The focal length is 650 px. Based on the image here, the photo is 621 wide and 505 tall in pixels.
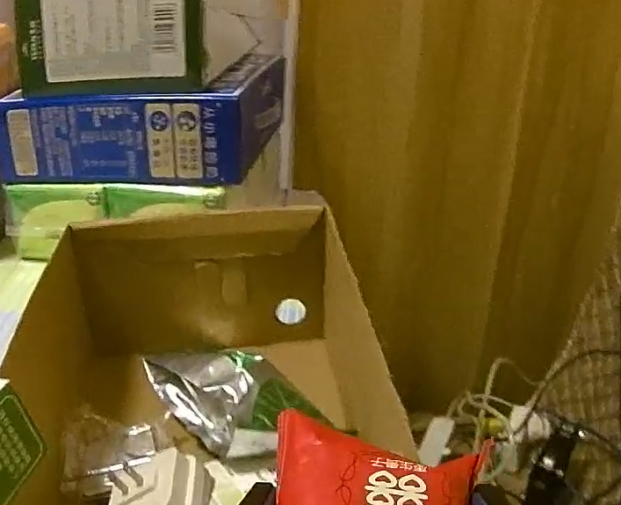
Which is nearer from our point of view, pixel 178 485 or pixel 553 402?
pixel 178 485

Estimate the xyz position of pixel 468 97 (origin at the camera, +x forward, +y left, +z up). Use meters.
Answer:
(0.827, -0.201, 0.206)

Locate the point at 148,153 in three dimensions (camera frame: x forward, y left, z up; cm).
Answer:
(63.2, 16.0, 9.9)

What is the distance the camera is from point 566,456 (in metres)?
0.793

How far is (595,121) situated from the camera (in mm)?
850

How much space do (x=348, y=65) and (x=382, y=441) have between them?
57.3 cm

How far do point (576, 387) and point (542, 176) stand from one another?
30.2cm

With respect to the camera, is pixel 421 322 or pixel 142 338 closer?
pixel 142 338

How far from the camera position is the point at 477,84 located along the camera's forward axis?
0.820 m

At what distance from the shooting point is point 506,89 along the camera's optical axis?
82.4 cm

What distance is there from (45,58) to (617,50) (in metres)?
0.708

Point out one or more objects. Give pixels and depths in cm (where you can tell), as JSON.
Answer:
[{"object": "open brown cardboard box", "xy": [340, 294]}, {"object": "red crinkly candy packet", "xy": [375, 498], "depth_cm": 12.2}]

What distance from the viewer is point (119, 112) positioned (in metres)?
0.616

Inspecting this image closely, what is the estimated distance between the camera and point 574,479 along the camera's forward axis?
80.3 cm

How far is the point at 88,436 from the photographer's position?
16.45 inches

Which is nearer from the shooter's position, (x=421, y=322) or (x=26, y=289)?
(x=26, y=289)

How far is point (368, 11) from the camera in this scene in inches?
30.40

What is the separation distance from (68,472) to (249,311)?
0.692 ft
